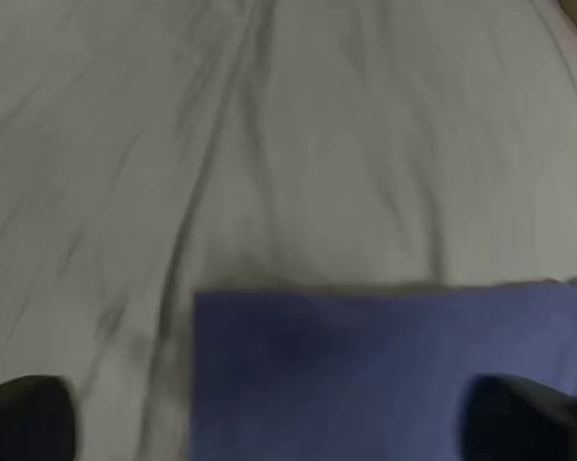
depth from camera for pixel <62, 448>
Use a full sentence. The depth of pixel <62, 448> is 67 millimetres.
In terms of depth, which comes first from the camera: pixel <71, 141> or pixel <398, 148>? Use a full sentence. Depth-wise, of pixel <71, 141> and pixel <398, 148>, the nearer is pixel <71, 141>.
Which is more close to camera, pixel <567, 367> or pixel <3, 151>? Use a full sentence. Between pixel <567, 367> and pixel <3, 151>, the one closer to the camera is pixel <3, 151>.
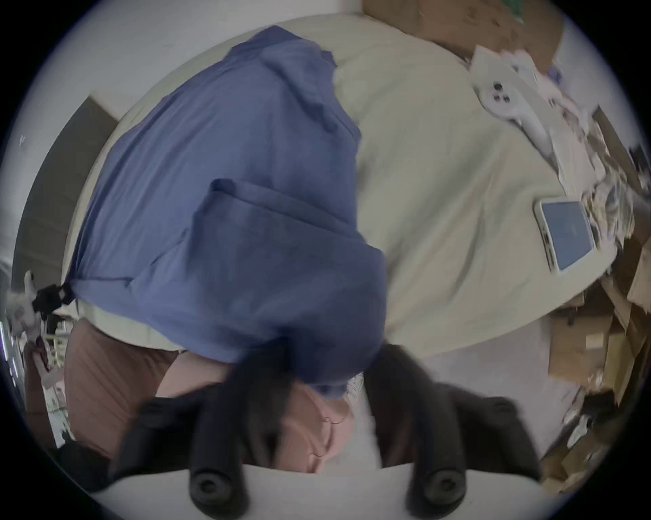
depth from camera for pixel <343, 135>
Use a full sentence. The depth of pixel <343, 135> is 128 millimetres.
In terms of depth, which comes first from the camera: pixel <474, 265> or pixel <187, 204>? Use a full sentence. Depth-wise, of pixel <474, 265> and pixel <187, 204>, the nearer is pixel <474, 265>.
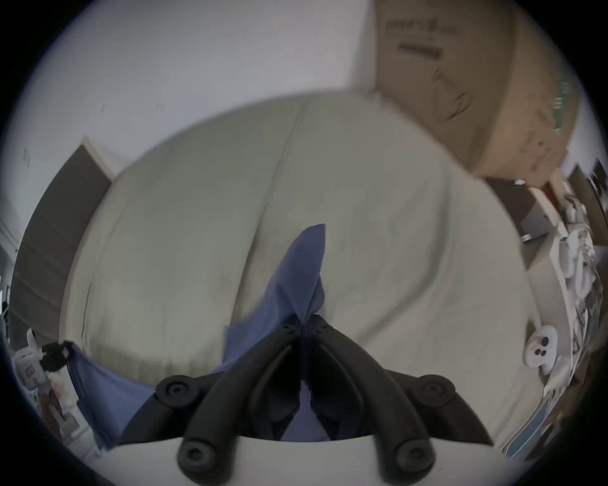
depth from camera for pixel <156, 299>
Use a full sentence. The depth of pixel <156, 299> is 193 millimetres.
In terms of depth, which comes first from the camera: pixel <221, 208> or pixel <299, 152>? Use a full sentence. Depth-wise, of pixel <221, 208> and pixel <299, 152>, the nearer is pixel <221, 208>.
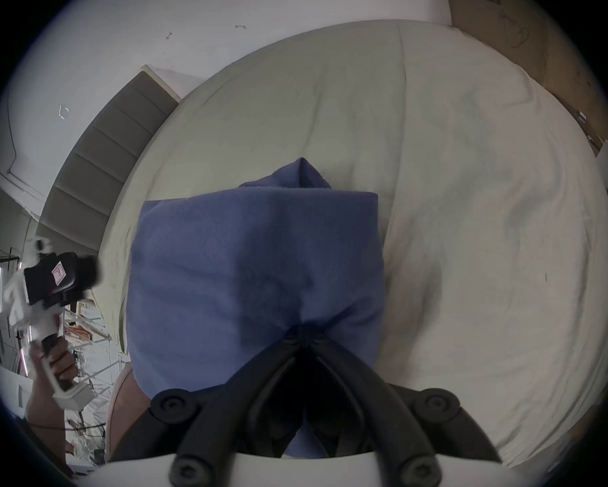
depth from camera for pixel <426, 133>
Use a full sentence. The depth of pixel <426, 133> is 119 millimetres.
In terms of depth, which comes first from the camera: pixel <254, 102> or pixel <301, 335>? Use a full sentence. Depth-wise, of pixel <254, 102> and pixel <301, 335>, the nearer is pixel <301, 335>.
